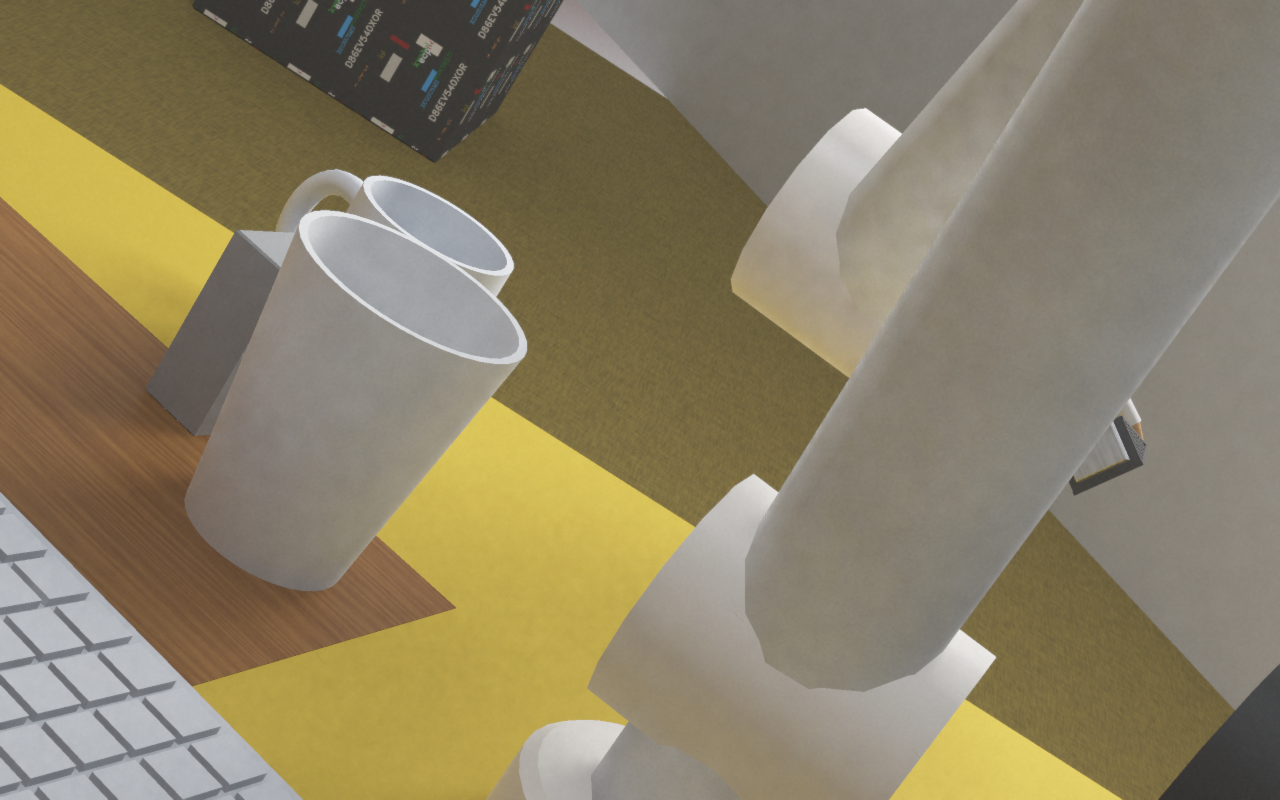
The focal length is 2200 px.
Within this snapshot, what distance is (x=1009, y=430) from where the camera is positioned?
0.530m

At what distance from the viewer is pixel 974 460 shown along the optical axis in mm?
536

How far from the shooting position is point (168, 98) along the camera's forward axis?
321.4 centimetres

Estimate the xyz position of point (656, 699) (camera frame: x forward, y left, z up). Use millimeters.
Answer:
(608, -5, -83)

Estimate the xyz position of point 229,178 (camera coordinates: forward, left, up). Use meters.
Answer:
(3.076, 0.573, 0.309)

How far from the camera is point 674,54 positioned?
16.896 feet

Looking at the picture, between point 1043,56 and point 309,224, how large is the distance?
254mm

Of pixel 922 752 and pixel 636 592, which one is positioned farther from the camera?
pixel 636 592

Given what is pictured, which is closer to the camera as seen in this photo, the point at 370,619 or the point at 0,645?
the point at 0,645

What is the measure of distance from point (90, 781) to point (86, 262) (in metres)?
0.342

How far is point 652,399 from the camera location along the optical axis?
3.283 m

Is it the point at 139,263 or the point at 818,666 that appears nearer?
the point at 818,666

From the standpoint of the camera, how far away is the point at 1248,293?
12.367ft

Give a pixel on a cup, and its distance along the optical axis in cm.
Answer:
[345, 398], 68.1 cm

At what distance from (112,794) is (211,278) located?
0.260 meters

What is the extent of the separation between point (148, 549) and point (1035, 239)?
1.046 feet

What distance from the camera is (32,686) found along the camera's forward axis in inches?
22.24

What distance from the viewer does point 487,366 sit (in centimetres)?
68.7
